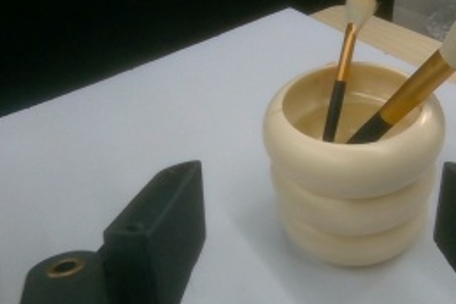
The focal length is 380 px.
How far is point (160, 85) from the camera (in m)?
0.449
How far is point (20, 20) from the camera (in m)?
0.433
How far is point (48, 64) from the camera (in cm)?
46.6
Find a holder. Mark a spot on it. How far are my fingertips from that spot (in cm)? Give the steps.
Where the fingertips would meet: at (315, 182), depth ≈ 11.2 cm
Holder: at (355, 167), depth ≈ 18.5 cm
Ahead = object depth − fingertip depth = 18.5 − 11.2 = 7.3 cm
Right of the fingertips ≈ 2.5 cm
Down from the fingertips ≈ -0.3 cm
Total distance = √(ahead² + right² + down²) = √(7.3² + 2.5² + (-0.3)²) = 7.7 cm
